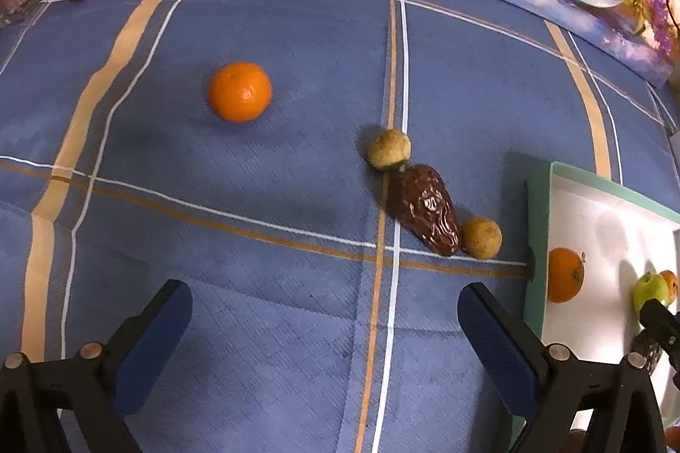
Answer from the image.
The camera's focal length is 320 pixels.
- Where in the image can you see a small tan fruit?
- (388, 150)
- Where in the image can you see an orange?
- (240, 91)
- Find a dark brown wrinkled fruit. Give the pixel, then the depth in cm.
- (426, 210), 16.2 centimetres
